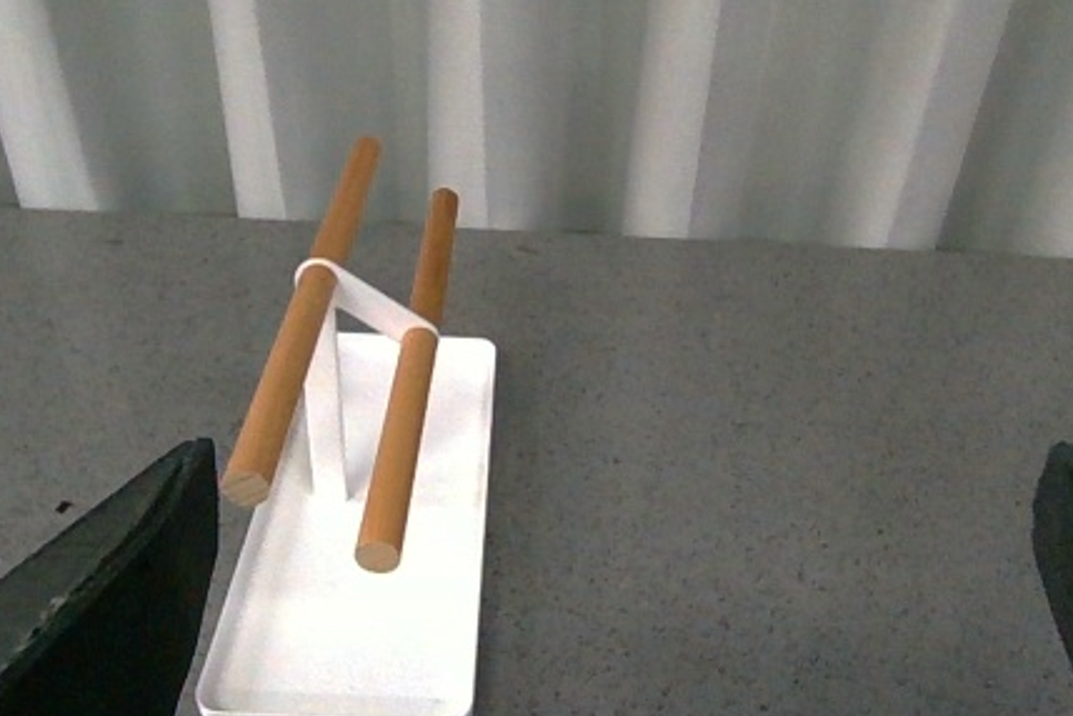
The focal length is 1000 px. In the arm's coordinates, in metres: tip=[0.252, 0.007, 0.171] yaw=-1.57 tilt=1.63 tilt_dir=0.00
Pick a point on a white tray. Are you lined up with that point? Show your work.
White tray: at (323, 647)
Going straight down, the gripper lands: below the image
Gap right in the image ≈ -0.085 m
Gap up in the image ≈ 0.221 m
Image right, in the arm's axes = (cos(yaw), sin(yaw)) = (cos(-1.57), sin(-1.57)) = (0.001, -1.000)
Image up, in the arm's axes = (-sin(yaw), cos(yaw)) = (1.000, 0.001)
Move = gap right × image right + gap up × image up = -0.085 × (0.001, -1.000) + 0.221 × (1.000, 0.001) = (0.221, 0.085) m
Target = tip + move = (0.252, 0.007) + (0.221, 0.085) = (0.473, 0.092) m
Distance to move = √(0.221² + 0.085²) = 0.237 m
Lined up (within 0.02 m)? 0.237 ≥ 0.02, so no
